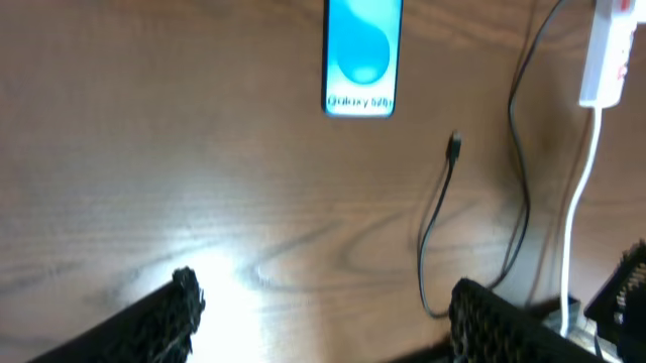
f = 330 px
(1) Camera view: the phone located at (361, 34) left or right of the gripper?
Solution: right
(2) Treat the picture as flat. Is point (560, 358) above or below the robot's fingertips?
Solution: below
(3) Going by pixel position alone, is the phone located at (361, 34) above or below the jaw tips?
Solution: above
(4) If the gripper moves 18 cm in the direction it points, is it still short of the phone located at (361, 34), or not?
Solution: yep
